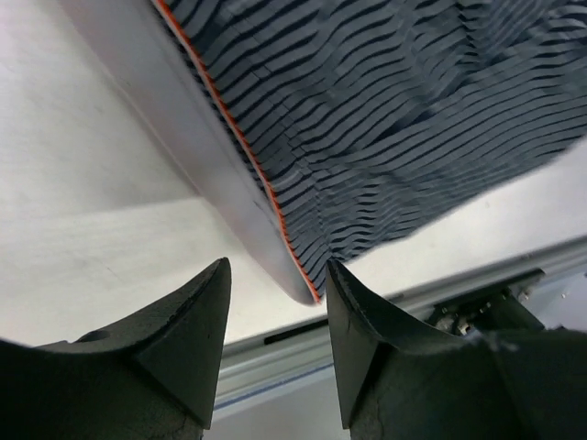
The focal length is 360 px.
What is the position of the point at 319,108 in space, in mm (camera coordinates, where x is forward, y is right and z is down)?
(163, 13, -52)

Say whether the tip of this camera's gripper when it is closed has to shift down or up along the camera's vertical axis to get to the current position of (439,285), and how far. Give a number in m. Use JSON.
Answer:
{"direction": "down", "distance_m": 0.046}

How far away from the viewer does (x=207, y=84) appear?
137mm

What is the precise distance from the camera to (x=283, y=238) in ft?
0.697

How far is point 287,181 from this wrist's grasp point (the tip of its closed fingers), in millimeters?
50

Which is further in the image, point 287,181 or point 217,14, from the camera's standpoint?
point 287,181

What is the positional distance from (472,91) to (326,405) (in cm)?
42.1

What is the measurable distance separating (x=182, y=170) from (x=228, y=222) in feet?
0.137

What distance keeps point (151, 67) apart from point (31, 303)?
0.419 feet

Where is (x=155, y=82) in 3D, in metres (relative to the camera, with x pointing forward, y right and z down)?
(0.131, -0.050, -0.052)

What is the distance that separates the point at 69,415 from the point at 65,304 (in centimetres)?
15.7

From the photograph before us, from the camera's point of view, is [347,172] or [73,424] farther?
[347,172]

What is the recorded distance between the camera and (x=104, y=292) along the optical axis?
7.29 inches

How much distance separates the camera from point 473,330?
1.522 ft

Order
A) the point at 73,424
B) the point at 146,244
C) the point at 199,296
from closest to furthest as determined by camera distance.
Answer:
the point at 73,424
the point at 199,296
the point at 146,244

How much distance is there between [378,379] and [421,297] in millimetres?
337

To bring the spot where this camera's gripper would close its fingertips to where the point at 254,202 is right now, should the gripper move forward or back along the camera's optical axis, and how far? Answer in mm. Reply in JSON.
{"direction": "forward", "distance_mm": 40}

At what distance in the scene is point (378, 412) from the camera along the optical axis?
0.064m

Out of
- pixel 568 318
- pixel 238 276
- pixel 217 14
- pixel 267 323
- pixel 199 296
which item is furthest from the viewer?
pixel 568 318

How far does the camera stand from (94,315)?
19.3 cm

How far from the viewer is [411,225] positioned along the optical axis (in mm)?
255

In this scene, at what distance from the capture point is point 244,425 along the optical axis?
394 mm

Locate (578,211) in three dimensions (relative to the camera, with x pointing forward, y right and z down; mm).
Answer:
(401, 323, -15)

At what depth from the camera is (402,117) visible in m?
0.186

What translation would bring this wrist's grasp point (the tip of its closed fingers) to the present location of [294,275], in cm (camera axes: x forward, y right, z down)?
(9.7, 0.7, 1.8)

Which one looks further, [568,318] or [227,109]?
[568,318]

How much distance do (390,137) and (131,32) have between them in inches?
5.04
